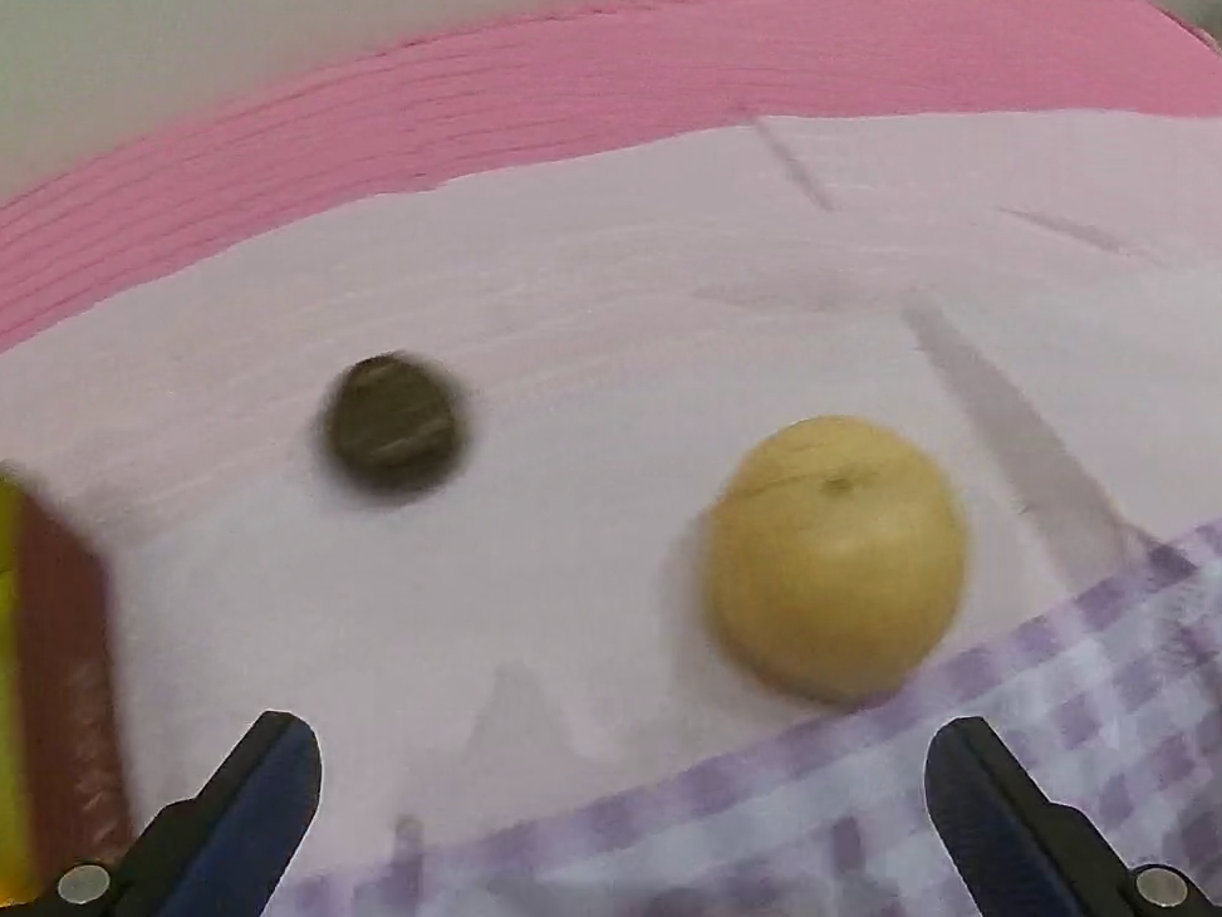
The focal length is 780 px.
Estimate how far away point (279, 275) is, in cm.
25.9
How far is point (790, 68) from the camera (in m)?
0.32
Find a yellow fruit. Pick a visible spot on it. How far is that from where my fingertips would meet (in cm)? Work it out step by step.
Where the fingertips would meet: at (618, 702), depth ≈ 13.1 cm
Yellow fruit: at (837, 531), depth ≈ 15.4 cm
Forward = object depth − fingertip depth = 15.4 − 13.1 = 2.3 cm
Right of the fingertips ≈ 4.5 cm
Down from the fingertips ≈ -2.8 cm
Distance = √(forward² + right² + down²) = √(2.3² + 4.5² + (-2.8)²) = 5.8 cm
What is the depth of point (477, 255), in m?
0.26
